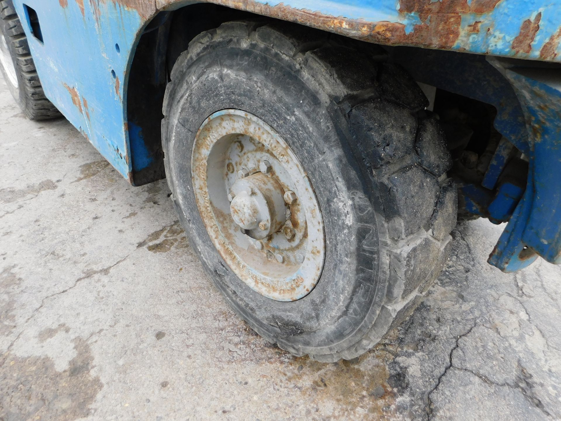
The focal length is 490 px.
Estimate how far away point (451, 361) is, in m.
1.151
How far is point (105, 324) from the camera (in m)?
1.247
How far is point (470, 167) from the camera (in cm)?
108.5
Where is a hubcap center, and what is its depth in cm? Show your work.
Pixel: (258, 205)
Edge pixels: (250, 175), (266, 237)
Apparent span = sqrt((266 - 250)^2 + (237 - 175)^2) = 64 px
Actual span: about 13.5 cm
Distance from the camera = focal length * actual span / apparent span = 490 * 13.5 / 64 = 103.4 cm
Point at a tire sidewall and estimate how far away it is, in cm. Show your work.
Pixel: (325, 172)
Edge pixels: (220, 40), (350, 345)
Apparent span = sqrt((350 - 220)^2 + (345 - 40)^2) = 332 px
Actual span: about 61.5 cm
Distance from the camera = focal length * actual span / apparent span = 490 * 61.5 / 332 = 90.8 cm
